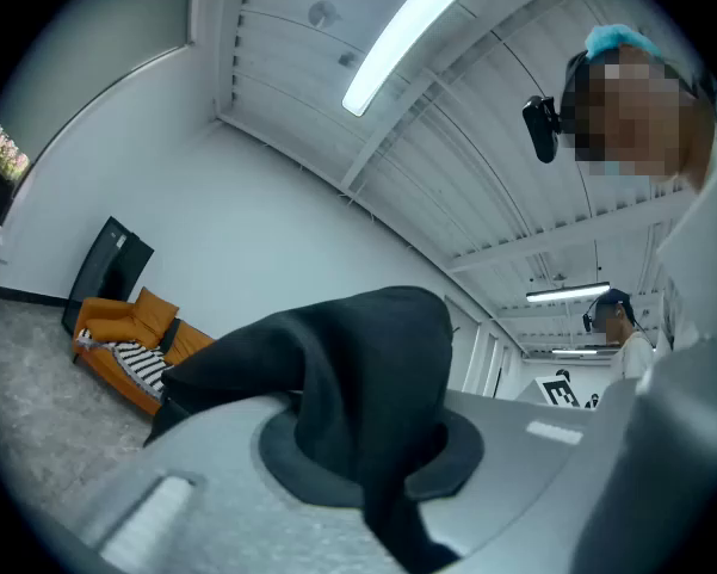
Query: Next, the distance between point (464, 236) and point (357, 214). In m, please.
Result: 1.46
Query: Which is the more distant of point (408, 135) and point (464, 236)?
Result: point (464, 236)
Query: Can you tell how far point (270, 183) is from the camera? In m, please.
Result: 1.77
Query: Quick one: depth of point (383, 239)? In m, please.
Result: 2.38
